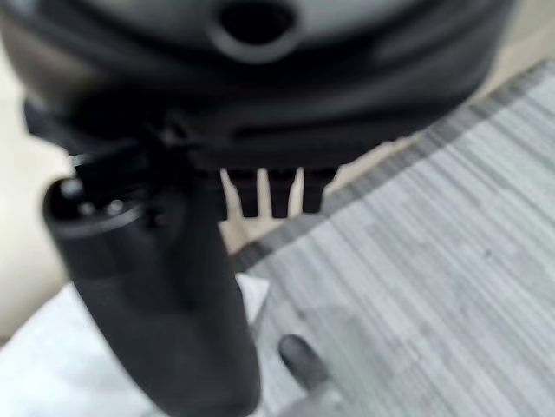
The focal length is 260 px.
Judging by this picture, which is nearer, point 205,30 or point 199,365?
point 205,30

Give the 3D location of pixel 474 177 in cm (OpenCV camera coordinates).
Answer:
(53.2, -10.7, 70.3)

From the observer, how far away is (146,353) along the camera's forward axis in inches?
3.09

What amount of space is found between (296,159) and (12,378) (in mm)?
410

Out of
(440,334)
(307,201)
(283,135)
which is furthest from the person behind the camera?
(440,334)

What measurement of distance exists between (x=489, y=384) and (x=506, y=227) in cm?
36.2

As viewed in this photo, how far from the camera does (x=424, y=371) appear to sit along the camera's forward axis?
1.828 ft

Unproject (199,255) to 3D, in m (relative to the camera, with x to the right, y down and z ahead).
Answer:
(-0.021, 0.011, 0.072)

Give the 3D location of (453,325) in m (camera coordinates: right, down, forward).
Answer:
(0.393, 0.240, 0.584)

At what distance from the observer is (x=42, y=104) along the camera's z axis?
5.3cm

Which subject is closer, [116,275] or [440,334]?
[116,275]

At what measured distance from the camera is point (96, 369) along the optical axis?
296 mm

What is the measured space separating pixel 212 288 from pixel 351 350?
2.005ft

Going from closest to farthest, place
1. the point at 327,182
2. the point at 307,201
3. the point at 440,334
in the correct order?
the point at 327,182, the point at 307,201, the point at 440,334

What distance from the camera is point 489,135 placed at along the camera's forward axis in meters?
0.743

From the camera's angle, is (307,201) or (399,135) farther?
(307,201)

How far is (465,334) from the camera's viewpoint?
57.3cm

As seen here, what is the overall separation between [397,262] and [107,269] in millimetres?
687

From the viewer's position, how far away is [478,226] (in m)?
0.657

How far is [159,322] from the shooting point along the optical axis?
7.3 cm

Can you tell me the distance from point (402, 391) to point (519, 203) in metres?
0.544

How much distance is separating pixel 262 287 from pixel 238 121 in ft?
1.990

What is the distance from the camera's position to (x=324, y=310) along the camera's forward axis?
628mm
